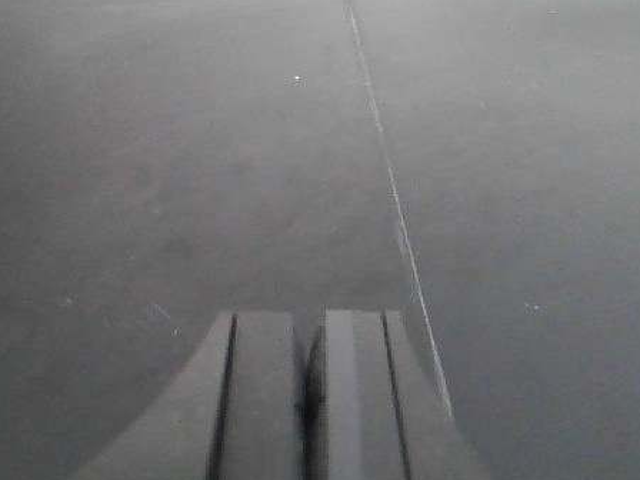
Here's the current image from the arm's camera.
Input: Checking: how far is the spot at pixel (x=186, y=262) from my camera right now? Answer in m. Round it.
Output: 0.34
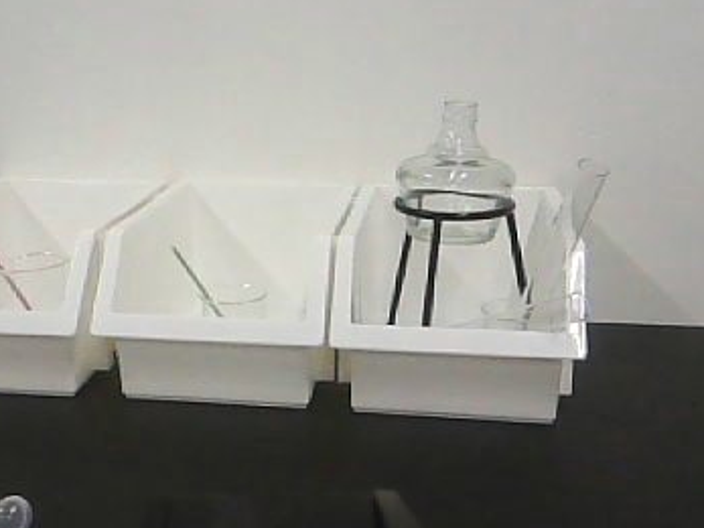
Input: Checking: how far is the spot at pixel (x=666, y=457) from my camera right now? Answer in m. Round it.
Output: 0.57
